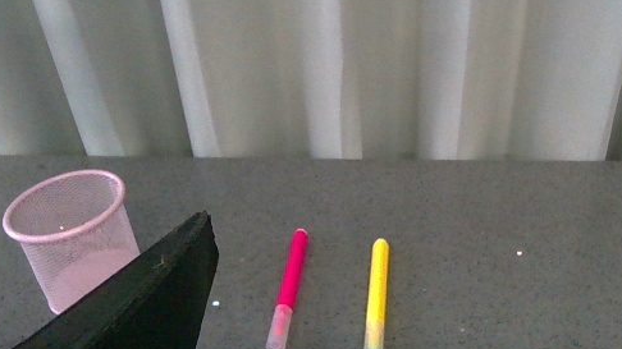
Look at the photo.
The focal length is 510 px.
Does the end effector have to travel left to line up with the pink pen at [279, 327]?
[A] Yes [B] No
A
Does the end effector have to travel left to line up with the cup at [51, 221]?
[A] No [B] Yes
B
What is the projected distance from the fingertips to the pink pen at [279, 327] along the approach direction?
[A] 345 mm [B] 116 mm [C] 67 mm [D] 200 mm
D
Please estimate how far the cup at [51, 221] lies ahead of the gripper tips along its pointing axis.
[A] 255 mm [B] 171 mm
A
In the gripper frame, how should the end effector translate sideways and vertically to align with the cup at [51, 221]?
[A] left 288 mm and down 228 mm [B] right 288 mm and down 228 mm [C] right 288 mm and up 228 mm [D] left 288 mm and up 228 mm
A
